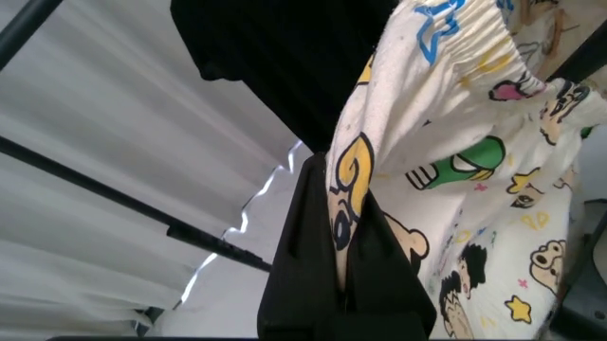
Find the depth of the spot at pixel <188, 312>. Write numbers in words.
One hundred fifty-seven centimetres.
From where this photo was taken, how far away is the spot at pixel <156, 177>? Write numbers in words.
One hundred thirty-one centimetres.
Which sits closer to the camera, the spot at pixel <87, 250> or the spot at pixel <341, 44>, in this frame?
The spot at pixel <341, 44>.
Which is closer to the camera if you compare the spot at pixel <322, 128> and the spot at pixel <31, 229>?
The spot at pixel <322, 128>.
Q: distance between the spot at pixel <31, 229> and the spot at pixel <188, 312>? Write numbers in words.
Eighty centimetres.
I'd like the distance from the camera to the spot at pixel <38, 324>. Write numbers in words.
One hundred twenty-seven centimetres.
